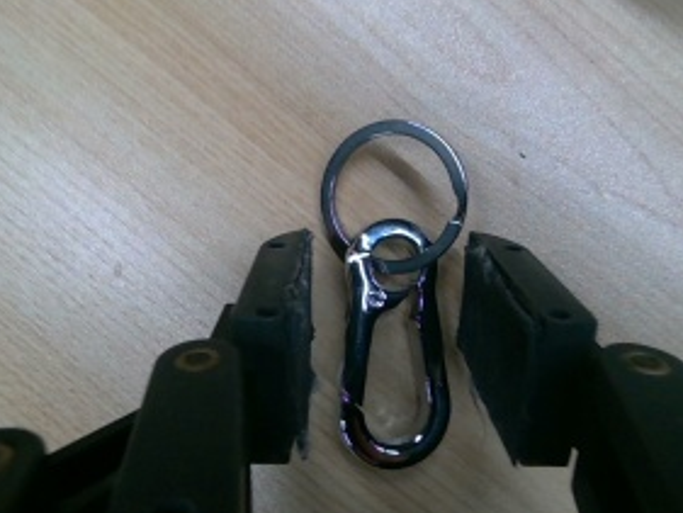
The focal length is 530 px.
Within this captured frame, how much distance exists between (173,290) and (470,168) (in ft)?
0.223

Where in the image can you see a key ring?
[394,190]

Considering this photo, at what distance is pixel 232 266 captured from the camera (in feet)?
0.368

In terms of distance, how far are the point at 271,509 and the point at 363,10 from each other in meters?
0.108

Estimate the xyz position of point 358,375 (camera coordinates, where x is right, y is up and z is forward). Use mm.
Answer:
(3, -24, 107)

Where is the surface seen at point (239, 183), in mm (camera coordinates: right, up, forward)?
(-22, 16, 113)

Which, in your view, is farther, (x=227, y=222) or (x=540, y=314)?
(x=227, y=222)

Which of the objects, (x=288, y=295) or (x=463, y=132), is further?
(x=463, y=132)

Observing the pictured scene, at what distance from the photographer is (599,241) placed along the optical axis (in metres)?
0.110

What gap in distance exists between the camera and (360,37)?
0.113 metres

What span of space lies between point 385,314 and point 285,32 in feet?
0.209

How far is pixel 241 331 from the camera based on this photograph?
0.235 ft

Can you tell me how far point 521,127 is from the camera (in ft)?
0.365

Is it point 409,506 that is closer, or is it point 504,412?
point 504,412

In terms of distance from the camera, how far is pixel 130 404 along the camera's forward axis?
11.2 centimetres

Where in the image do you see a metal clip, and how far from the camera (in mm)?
(390,356), 110 mm

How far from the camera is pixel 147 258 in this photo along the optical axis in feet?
0.370

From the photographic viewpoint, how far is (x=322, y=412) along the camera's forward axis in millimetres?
111

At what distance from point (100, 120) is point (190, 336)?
5.1 centimetres
